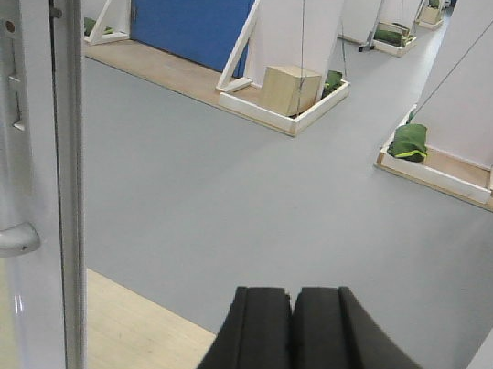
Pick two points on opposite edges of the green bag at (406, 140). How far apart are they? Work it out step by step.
Actual size ≈ 18.8 cm
Endpoints: (393, 138), (425, 145)
Apparent size = √((425 − 393)² + (145 − 138)²) = 33 px
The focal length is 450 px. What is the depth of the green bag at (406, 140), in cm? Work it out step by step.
Distance = focal length × actual size ÷ apparent size = 450 × 18.8 ÷ 33 = 256.4 cm
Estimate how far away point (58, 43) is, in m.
0.330
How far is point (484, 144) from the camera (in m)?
2.863
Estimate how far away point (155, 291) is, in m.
1.445
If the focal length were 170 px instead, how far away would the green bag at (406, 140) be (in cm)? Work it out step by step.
Distance = focal length × actual size ÷ apparent size = 170 × 18.8 ÷ 33 = 96.8 cm
